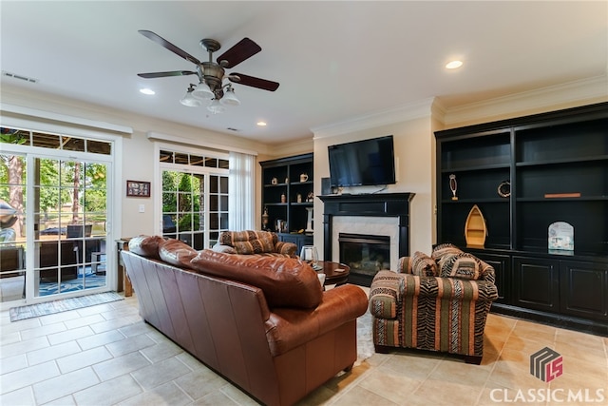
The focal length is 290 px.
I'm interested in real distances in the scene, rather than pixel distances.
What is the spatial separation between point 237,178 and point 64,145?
278cm

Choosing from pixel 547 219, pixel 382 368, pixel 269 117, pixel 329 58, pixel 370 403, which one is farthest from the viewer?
pixel 269 117

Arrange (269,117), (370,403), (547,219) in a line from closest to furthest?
(370,403) → (547,219) → (269,117)

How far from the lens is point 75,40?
2.56m

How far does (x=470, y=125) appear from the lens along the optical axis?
4.09m

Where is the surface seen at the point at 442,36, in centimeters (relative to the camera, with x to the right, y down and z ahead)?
(117, -141, 247)

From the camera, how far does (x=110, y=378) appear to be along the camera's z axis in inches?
83.5

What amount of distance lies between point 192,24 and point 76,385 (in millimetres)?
2816

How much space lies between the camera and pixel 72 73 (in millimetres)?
3172

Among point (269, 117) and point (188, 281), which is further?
point (269, 117)

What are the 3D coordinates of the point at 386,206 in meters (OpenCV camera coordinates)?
(1.21, 0.06, 4.28)

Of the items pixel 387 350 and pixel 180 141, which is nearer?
pixel 387 350

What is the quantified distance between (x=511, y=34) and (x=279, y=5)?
1948mm

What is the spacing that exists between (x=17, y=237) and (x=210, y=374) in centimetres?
339

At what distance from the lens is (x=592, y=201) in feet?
10.9

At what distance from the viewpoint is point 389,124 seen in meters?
4.35

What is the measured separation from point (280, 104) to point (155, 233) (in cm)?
292

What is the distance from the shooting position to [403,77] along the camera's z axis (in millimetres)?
3262

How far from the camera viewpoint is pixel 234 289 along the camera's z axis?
1673mm

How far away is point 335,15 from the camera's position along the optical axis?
2227mm

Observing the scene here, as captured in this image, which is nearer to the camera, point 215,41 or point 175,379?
point 175,379

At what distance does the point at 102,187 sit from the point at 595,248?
255 inches

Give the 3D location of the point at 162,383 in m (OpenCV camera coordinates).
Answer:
(-1.00, 1.28, 2.06)
